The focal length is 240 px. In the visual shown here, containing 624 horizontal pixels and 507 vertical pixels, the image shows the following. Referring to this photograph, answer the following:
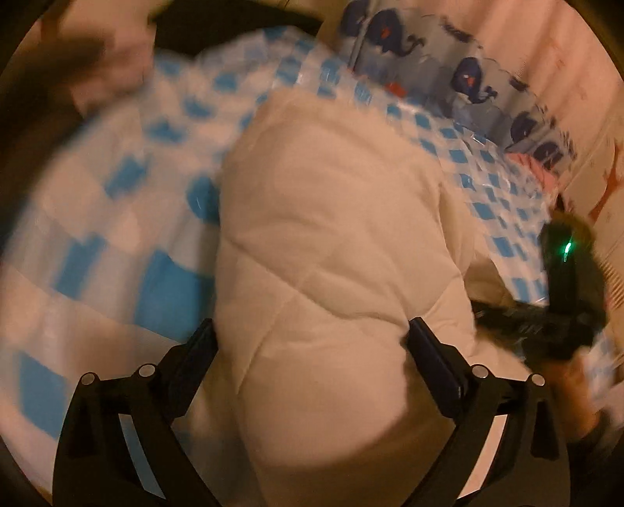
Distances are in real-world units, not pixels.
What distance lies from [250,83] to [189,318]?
1.563ft

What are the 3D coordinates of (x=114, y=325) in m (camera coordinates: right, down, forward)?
(-0.119, 0.043, 0.106)

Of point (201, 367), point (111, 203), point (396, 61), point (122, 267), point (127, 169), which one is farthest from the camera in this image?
point (396, 61)

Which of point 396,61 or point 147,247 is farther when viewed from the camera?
point 396,61

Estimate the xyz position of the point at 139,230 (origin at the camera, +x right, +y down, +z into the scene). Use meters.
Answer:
(-0.126, -0.018, 0.147)

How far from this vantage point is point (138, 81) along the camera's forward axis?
0.609 ft

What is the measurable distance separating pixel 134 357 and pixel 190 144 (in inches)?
9.66

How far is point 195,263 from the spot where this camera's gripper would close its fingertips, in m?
0.08

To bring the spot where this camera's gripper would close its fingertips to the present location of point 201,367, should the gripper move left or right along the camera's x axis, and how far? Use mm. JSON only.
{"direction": "left", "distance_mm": 45}

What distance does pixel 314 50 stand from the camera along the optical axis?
0.54 meters

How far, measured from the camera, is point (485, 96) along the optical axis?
2.300 feet

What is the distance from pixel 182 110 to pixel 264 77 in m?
0.23

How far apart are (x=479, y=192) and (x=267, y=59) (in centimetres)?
64.6

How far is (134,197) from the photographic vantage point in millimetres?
160

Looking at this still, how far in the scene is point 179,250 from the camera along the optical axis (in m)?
0.15

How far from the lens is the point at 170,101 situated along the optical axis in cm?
27.3

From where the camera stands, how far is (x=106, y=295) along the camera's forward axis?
0.370 feet

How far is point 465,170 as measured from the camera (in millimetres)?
544

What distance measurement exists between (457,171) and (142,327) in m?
0.71

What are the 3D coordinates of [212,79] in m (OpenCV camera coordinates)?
(-0.192, -0.346, 0.355)

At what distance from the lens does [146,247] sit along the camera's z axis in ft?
0.47

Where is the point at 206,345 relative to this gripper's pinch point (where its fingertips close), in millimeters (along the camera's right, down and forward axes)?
(-45, 5, -37)

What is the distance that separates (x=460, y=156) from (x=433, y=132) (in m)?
0.11

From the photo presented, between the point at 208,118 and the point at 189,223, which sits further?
the point at 208,118

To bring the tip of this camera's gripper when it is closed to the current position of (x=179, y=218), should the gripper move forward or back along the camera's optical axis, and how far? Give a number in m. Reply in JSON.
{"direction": "forward", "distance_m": 0.036}

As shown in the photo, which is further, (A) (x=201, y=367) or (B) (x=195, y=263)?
(B) (x=195, y=263)

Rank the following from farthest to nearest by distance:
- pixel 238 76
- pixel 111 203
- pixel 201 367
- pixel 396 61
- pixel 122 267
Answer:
pixel 396 61 → pixel 238 76 → pixel 111 203 → pixel 122 267 → pixel 201 367
